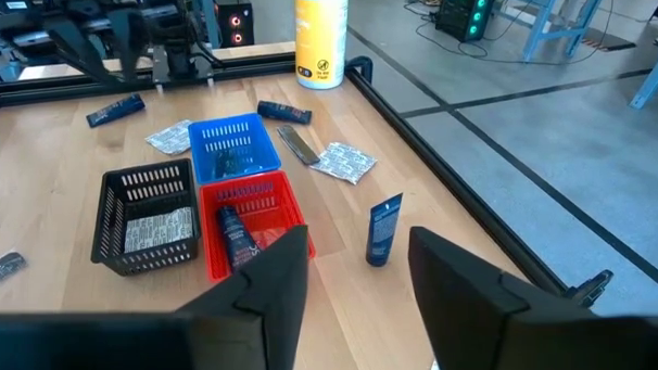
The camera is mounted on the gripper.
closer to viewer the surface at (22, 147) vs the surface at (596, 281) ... the surface at (596, 281)
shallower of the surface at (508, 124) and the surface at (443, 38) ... the surface at (508, 124)
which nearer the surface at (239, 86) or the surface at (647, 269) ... the surface at (239, 86)
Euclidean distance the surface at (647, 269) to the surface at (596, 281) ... 1522 mm
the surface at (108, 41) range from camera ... 401 mm
